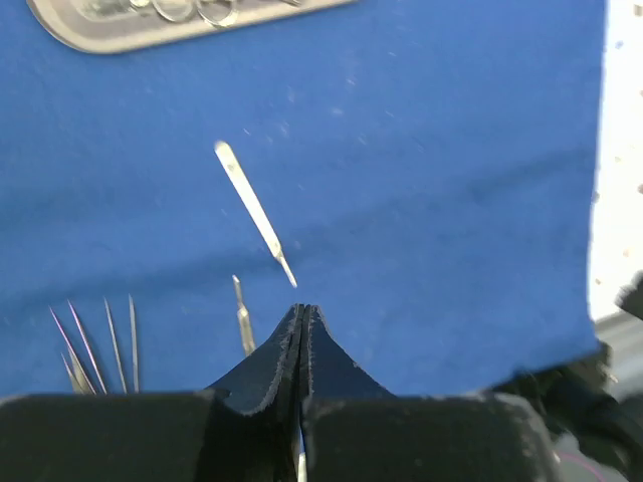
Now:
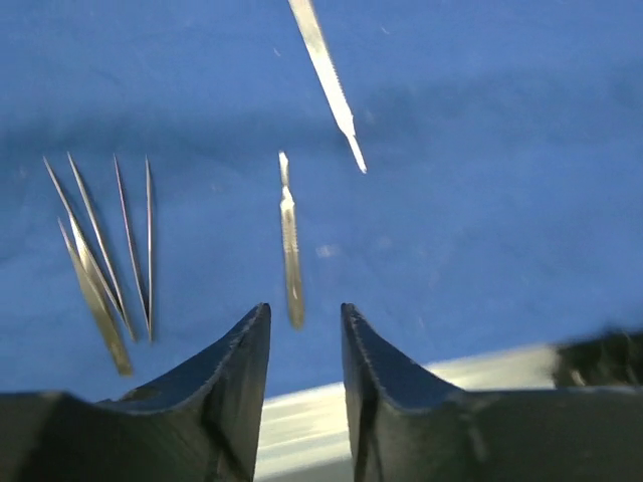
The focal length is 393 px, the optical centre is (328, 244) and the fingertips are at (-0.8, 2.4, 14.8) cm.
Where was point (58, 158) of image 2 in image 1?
[61, 306]
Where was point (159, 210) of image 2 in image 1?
[142, 335]
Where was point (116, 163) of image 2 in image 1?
[106, 304]
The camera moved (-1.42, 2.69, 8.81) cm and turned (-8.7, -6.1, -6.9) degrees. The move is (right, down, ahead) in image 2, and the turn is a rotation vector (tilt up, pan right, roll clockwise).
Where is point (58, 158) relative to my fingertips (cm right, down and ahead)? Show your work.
In image 1: (61, 306)
Lens distortion: small
Without the rotation = (61, 306) rotated by (8.7, 6.1, 6.9) degrees = (118, 216)
Shift in x = 118 - 58 = 60 px
Pixels from centre = 118 - 328 = -210 px
Depth = (focal length · move right - pixels from centre · move ahead) / shift = (393 · (-1.42) - (-210) · 8.81) / 60 = (-558.06 - (-1850.1)) / 60 = 1292.04 / 60 = 21.5 cm
Right of the camera ≈ -15.0 cm
Down from the camera ≈ -4.8 cm
Offset = (right, down, depth) - fingertips = (-15.0, -4.8, 21.5) - (-0.8, 2.4, 14.8) = (-14.2, -7.2, 6.7) cm
Between the fingers? no
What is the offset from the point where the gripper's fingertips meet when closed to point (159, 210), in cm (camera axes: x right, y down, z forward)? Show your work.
In image 1: (142, 335)
Lens distortion: small
Without the rotation = (142, 335) rotated by (8.7, 6.1, 6.9) degrees = (188, 252)
Shift in y = 252 - 210 = 42 px
Pixels from centre = 252 - 244 = 8 px
Depth = (focal length · move down - pixels from centre · move ahead) / shift = (393 · 2.69 - 8 · 8.81) / 42 = (1057.17 - 70.48) / 42 = 986.69 / 42 = 23.5 cm
Right of the camera = (x - centre x) · depth / focal length = (159 - 328) · 23.5 / 393 = -10.1 cm
Down from the camera = (y - centre y) · depth / focal length = (210 - 244) · 23.5 / 393 = -2.0 cm
Offset = (right, down, depth) - fingertips = (-10.1, -2.0, 23.5) - (-0.8, 2.4, 14.8) = (-9.3, -4.4, 8.7) cm
Between the fingers? no
